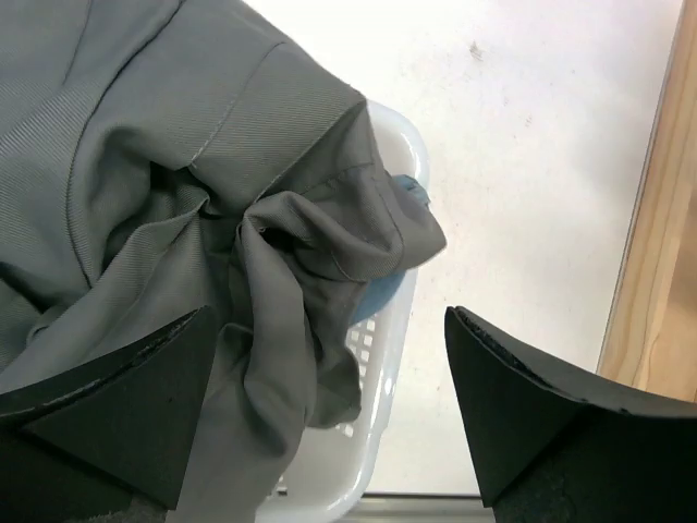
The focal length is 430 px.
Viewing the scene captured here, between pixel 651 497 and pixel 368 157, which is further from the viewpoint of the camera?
pixel 368 157

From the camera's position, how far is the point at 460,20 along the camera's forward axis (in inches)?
16.20

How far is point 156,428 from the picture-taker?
0.10m

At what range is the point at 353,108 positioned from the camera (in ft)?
0.69

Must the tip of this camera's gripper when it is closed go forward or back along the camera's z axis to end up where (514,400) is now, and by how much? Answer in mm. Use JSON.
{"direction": "back", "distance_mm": 60}

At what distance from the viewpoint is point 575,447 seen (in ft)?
0.21

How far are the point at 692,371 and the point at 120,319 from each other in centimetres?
73.2

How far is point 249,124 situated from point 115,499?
0.14 m

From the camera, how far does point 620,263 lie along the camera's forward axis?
53.4 cm

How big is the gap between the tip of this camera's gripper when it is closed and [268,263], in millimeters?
66

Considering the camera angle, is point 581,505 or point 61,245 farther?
point 61,245

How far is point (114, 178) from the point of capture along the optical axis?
158 mm

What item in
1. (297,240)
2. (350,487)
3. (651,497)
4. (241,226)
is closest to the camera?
(651,497)

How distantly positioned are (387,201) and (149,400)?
15.0 cm

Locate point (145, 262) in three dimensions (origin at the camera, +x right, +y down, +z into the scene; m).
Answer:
(-0.087, -0.002, 0.184)

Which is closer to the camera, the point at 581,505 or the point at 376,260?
the point at 581,505

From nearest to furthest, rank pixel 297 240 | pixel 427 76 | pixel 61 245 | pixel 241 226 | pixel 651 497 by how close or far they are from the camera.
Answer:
pixel 651 497, pixel 61 245, pixel 241 226, pixel 297 240, pixel 427 76

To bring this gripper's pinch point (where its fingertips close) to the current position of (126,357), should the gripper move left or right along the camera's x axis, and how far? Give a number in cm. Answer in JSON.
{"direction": "left", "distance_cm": 4.5}

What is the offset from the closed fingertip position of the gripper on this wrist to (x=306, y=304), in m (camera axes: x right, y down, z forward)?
(-0.017, 0.004, 0.088)

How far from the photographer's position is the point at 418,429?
0.42m

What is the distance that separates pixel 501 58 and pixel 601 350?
36.7 cm

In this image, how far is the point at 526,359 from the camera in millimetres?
94

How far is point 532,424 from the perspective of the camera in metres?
0.08

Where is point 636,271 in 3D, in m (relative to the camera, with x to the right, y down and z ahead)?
(0.356, 0.007, 0.520)

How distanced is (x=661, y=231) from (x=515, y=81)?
0.26 metres

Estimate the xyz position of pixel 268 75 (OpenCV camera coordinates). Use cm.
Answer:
(-3.4, -8.3, 18.6)

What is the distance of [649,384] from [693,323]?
0.18 meters
